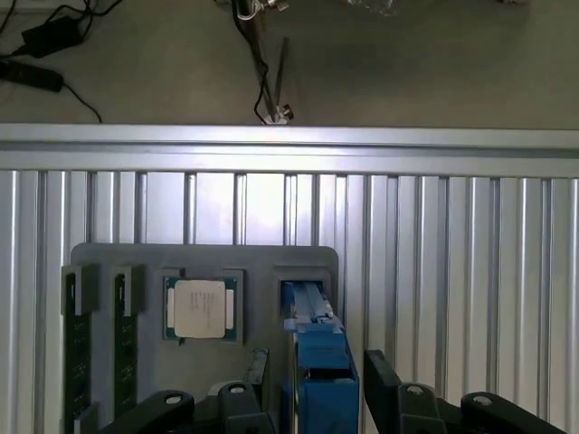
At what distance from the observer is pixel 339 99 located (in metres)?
1.130

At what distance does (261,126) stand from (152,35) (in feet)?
3.613

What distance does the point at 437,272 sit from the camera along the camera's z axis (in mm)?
276

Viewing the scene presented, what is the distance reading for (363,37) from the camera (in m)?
1.137

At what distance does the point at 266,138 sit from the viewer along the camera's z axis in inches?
10.95

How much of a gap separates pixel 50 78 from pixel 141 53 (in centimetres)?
30.0

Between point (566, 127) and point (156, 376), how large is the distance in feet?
4.499

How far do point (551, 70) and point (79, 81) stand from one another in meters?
1.522

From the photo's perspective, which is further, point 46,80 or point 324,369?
point 46,80

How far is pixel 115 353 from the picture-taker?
0.243m

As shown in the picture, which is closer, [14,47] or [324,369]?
[324,369]

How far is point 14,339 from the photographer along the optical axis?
28.0 centimetres

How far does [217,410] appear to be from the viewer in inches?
3.97

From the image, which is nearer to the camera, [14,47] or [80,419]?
[80,419]

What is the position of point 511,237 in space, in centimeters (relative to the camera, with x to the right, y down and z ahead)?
(17.4, 1.3, 27.6)

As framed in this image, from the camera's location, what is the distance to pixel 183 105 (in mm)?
1142

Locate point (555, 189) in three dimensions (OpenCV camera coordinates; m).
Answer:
(0.209, -0.025, 0.276)

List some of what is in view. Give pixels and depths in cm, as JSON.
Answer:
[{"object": "chip", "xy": [200, 307], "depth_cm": 25.6}, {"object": "grey holder", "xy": [262, 262], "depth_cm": 26.9}, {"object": "disk", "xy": [318, 348], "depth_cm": 11.6}]
